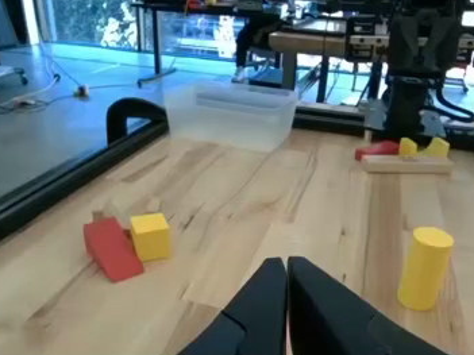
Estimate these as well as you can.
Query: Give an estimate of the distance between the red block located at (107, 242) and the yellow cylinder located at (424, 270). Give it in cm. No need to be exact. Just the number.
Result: 26
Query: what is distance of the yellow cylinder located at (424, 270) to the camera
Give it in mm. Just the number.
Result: 327
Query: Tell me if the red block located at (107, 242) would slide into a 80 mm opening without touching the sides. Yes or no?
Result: yes
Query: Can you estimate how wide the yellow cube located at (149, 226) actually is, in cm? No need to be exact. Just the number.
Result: 3
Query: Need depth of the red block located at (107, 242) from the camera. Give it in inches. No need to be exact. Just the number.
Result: 15
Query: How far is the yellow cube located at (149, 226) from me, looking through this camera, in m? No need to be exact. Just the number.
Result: 0.38
